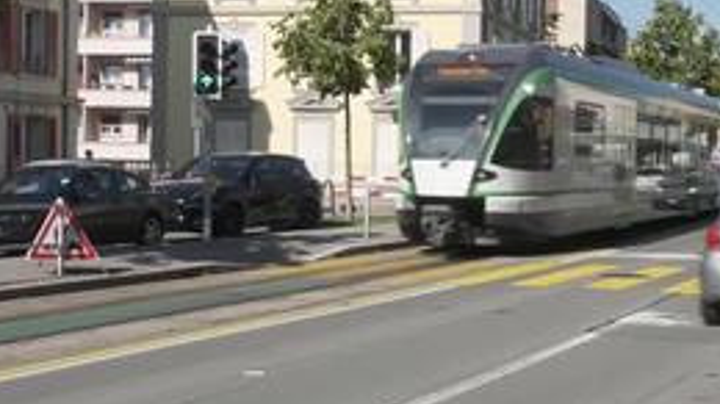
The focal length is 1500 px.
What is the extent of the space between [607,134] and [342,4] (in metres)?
12.2

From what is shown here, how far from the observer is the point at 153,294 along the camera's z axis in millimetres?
17632

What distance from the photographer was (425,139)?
76.6 feet

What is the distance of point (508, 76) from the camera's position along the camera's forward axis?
904 inches

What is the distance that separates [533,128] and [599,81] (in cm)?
382

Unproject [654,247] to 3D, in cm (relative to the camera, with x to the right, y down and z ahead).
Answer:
(542, 84, 2741)

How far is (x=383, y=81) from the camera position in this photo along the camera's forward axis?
131 feet

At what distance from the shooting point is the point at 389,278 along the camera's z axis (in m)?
20.4

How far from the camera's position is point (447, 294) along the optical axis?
1793 centimetres

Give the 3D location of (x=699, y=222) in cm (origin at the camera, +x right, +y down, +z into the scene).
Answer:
(878, 54, 3859)

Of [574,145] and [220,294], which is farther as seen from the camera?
[574,145]

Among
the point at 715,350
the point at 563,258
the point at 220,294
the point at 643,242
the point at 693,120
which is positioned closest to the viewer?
the point at 715,350

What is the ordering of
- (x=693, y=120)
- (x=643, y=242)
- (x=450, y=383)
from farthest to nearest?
1. (x=693, y=120)
2. (x=643, y=242)
3. (x=450, y=383)

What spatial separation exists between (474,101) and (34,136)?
92.3ft

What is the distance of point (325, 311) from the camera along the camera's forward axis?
52.0ft

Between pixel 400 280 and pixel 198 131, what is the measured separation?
34368mm

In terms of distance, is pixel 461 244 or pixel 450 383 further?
pixel 461 244

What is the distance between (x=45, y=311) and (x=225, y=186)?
1348cm

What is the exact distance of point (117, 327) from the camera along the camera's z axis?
1435 centimetres

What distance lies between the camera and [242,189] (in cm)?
3004

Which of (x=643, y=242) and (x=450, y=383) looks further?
(x=643, y=242)

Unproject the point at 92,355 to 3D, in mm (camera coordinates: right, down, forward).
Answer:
(-2169, 1248, 12317)

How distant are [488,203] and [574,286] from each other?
160 inches
